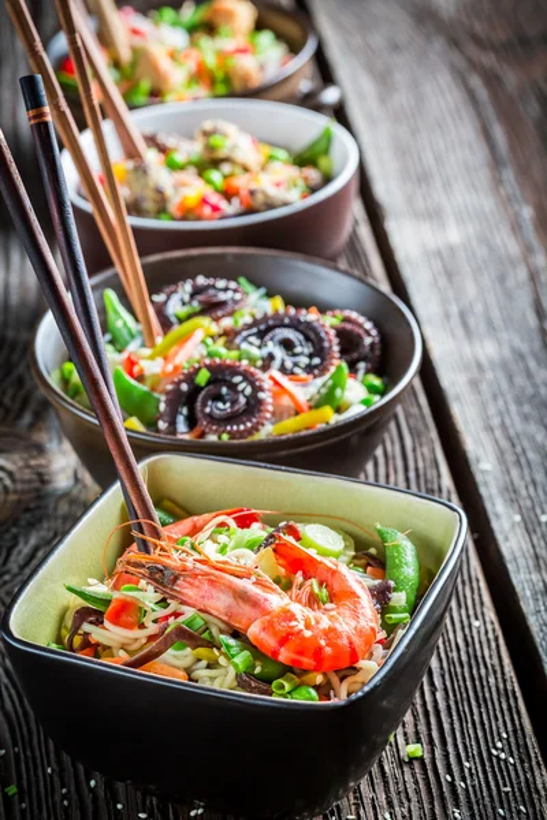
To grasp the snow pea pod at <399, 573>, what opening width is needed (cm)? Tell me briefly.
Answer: Best guess: 1.2 cm.
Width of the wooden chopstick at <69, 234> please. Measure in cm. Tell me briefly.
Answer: About 0.7 cm.
